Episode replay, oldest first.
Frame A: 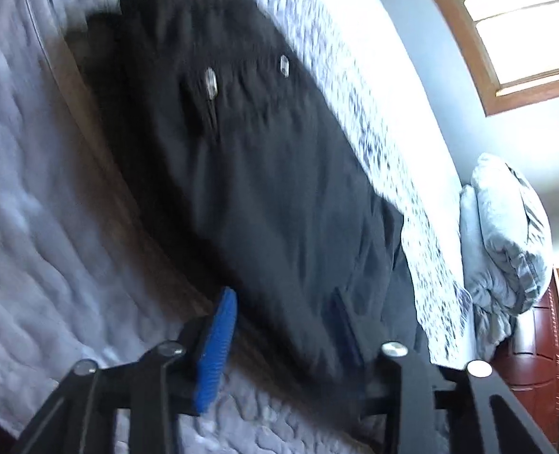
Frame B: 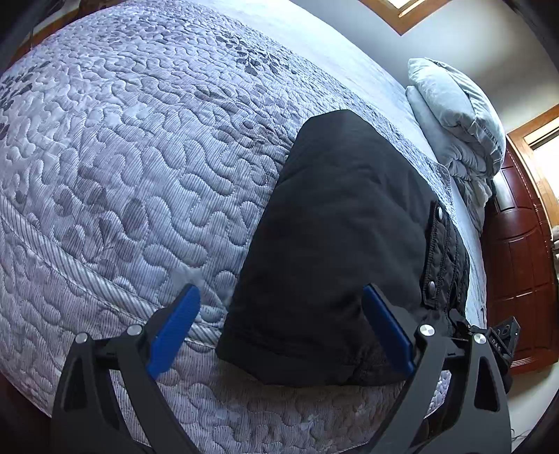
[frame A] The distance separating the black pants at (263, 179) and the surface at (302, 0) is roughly 40 centimetres.
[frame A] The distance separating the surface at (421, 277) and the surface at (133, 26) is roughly 58 centimetres.
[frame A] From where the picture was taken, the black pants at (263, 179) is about 17 centimetres away.
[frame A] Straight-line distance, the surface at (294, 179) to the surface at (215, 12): 13 centimetres.
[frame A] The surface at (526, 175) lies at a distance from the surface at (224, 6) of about 256 centimetres.
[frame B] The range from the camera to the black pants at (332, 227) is 13 centimetres.
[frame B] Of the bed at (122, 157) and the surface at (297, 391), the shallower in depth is the bed at (122, 157).
